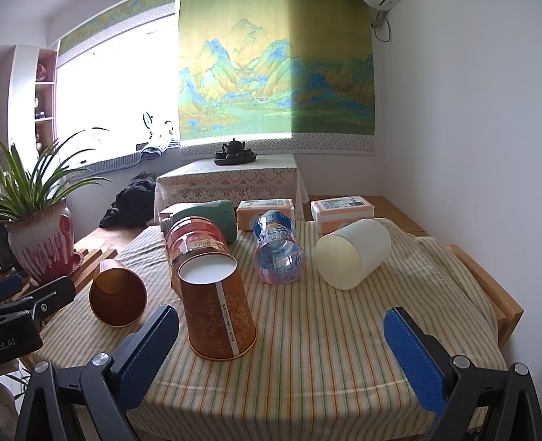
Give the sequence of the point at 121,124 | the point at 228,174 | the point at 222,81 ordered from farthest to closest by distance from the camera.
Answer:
the point at 121,124, the point at 222,81, the point at 228,174

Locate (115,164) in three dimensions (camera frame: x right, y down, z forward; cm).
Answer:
(-136.9, -50.8, 182.0)

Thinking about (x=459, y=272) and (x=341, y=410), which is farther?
(x=459, y=272)

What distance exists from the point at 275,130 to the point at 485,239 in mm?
1473

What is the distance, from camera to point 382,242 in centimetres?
30.6

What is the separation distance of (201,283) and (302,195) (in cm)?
99.8

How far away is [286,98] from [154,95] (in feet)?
3.63

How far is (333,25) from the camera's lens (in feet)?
4.47

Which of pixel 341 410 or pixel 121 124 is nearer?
pixel 341 410

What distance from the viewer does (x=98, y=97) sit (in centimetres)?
175.8

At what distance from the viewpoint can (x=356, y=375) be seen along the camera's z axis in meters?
0.18

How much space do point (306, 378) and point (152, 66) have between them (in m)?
2.29

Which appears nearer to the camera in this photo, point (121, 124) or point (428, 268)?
point (428, 268)

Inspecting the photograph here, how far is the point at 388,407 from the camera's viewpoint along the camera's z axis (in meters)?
0.14

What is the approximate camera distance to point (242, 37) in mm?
1444

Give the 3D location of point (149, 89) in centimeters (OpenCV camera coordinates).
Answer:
(-103.2, -112.3, 170.6)

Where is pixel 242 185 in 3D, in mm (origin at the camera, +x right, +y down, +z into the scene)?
(-131, -161, 1134)

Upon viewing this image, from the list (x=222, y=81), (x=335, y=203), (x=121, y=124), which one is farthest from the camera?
(x=121, y=124)

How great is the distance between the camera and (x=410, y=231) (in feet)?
3.90

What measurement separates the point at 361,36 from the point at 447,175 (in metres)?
1.26

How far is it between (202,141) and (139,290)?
167.7cm

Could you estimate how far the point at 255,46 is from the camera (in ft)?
4.83

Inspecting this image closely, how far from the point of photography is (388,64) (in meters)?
1.37
